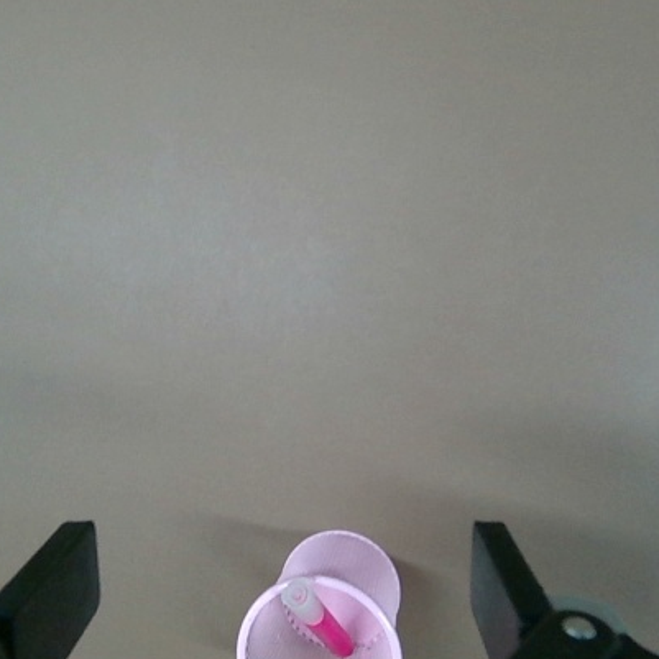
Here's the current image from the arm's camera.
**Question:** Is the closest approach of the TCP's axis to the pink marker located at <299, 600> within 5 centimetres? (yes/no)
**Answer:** No.

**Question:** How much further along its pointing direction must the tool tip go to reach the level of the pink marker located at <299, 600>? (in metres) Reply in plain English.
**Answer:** The approach depth from the fingertips to the pink marker located at <299, 600> is about 0.158 metres.

